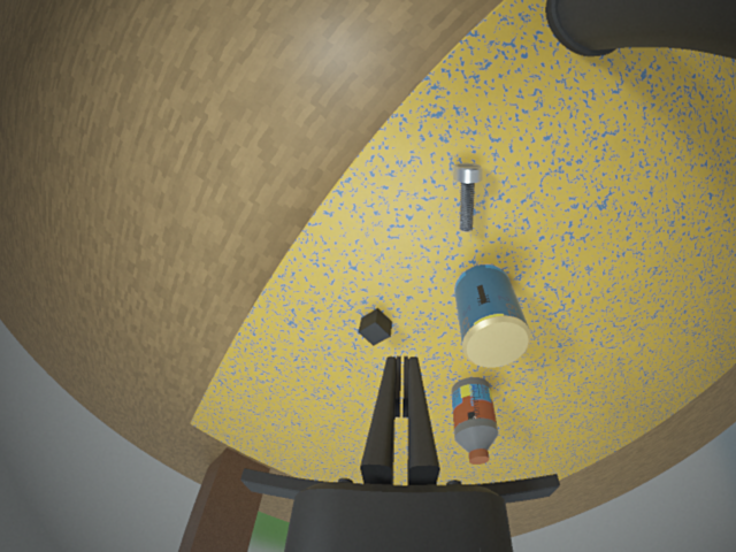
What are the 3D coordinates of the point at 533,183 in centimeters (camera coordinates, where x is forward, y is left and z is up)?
(31.7, -18.2, 10.5)

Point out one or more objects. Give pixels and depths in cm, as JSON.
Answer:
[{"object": "bottle", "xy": [474, 418], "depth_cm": 42.5}, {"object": "cube", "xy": [375, 327], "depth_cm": 41.6}, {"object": "bolt", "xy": [467, 179], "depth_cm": 30.0}, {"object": "can", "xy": [490, 316], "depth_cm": 29.5}]

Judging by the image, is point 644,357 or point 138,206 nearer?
point 644,357

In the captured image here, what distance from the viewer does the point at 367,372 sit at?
51.3 centimetres

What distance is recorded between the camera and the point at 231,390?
24.05 inches

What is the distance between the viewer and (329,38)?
763 millimetres

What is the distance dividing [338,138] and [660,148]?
0.85 meters

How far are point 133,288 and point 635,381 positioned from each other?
2.04 metres

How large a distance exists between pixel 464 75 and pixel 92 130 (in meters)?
1.59

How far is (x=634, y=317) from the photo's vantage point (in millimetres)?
388

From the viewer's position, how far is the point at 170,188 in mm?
1090

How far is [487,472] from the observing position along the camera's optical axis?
0.69 metres

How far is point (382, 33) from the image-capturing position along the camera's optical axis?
739mm

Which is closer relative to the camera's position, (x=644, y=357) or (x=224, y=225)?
(x=644, y=357)

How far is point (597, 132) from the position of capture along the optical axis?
26.9cm

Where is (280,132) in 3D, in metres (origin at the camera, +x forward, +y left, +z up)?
(0.939, 0.290, 0.452)

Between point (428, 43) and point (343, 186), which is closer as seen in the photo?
point (343, 186)

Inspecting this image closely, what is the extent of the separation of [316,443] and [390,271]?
0.51 metres
